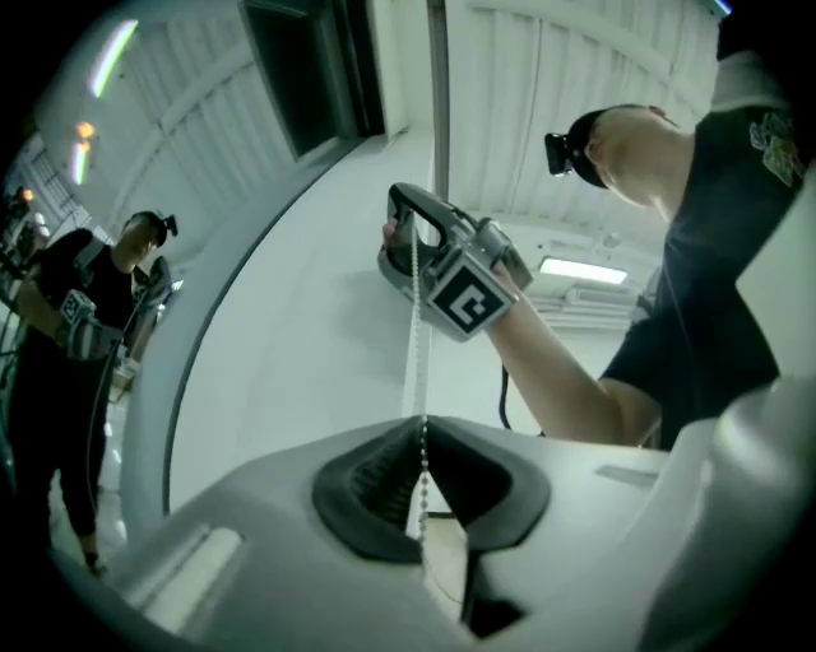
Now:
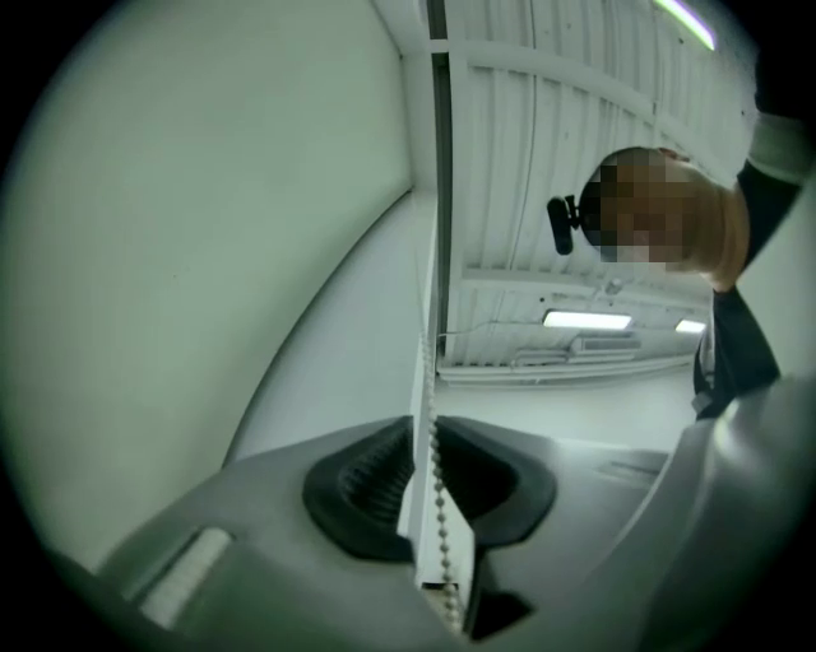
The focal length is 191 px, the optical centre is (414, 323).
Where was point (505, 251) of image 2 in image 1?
[504, 195]
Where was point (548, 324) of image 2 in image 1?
[545, 270]
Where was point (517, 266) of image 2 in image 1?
[516, 211]
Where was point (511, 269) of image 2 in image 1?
[510, 213]
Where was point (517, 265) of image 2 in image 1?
[516, 210]
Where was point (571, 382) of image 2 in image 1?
[564, 331]
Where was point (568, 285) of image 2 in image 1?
[566, 234]
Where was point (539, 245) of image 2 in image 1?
[540, 191]
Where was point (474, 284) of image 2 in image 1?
hidden
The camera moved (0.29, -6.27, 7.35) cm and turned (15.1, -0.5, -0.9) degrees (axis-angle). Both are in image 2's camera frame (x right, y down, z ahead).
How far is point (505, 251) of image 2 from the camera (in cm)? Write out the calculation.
Same point in image 1: (504, 195)
Lens distortion: too large to triangulate
Depth by eye ≈ 145.4 cm
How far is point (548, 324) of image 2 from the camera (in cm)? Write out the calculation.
Same point in image 1: (545, 270)
Lens distortion: too large to triangulate
Depth by eye ≈ 157.9 cm
